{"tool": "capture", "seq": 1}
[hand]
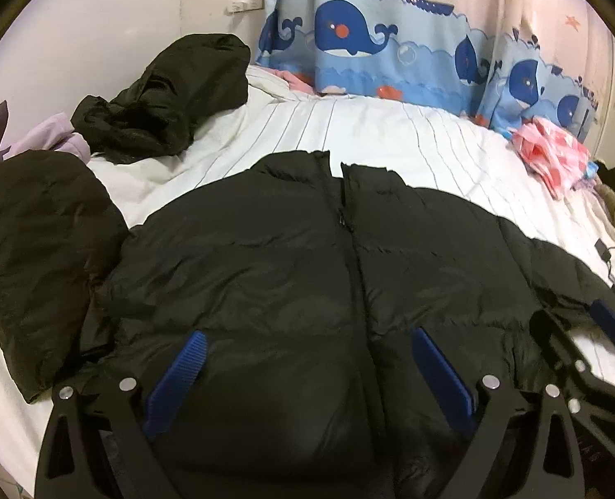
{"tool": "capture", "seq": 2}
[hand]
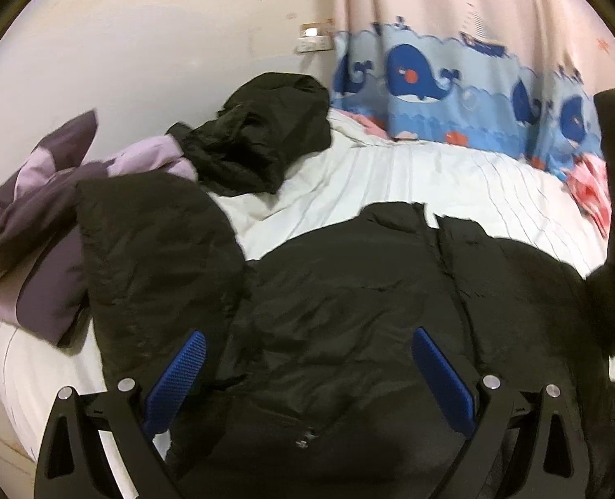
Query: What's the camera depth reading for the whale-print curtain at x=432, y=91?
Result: 71.7 centimeters from the camera.
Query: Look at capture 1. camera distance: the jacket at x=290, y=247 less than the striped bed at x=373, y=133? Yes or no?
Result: Yes.
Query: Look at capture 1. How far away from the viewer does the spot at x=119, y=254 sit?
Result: The spot at x=119, y=254 sits about 21.6 centimeters away.
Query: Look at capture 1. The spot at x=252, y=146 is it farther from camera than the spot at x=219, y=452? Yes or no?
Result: Yes.
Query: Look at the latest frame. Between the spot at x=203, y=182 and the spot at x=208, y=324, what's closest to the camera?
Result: The spot at x=208, y=324 is closer to the camera.
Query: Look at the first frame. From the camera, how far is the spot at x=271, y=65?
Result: Somewhere near 80.4 centimeters.
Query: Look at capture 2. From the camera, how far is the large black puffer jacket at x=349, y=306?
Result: The large black puffer jacket at x=349, y=306 sits about 23.4 centimeters away.
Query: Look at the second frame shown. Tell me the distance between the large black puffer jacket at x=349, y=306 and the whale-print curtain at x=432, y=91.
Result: Roughly 90.1 centimeters in a straight line.
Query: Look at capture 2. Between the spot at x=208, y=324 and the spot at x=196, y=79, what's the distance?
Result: Just about 93.0 centimeters.
